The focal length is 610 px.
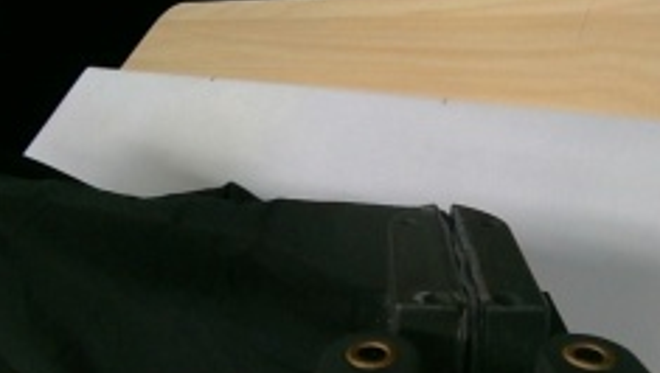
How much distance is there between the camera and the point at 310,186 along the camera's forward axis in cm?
29.4

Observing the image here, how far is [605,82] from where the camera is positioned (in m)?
0.257

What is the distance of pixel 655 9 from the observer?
26.0 centimetres

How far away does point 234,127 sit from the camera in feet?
1.187

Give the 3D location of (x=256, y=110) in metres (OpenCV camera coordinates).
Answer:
(-0.041, -0.043, 0.358)

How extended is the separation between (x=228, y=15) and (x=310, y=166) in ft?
0.830

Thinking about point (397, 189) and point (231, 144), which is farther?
point (231, 144)

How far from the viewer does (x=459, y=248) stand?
97mm

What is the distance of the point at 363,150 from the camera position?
0.938 ft

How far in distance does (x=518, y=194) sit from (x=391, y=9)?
188 mm

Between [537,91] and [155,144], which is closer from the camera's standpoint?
[537,91]

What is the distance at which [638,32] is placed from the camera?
259mm

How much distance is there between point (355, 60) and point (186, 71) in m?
0.184

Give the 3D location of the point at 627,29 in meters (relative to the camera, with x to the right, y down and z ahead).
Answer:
(0.133, -0.070, 0.263)

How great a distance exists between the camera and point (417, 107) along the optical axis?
280mm

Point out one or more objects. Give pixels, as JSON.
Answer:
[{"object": "fabric", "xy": [265, 267]}]

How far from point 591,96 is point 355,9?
0.606 ft
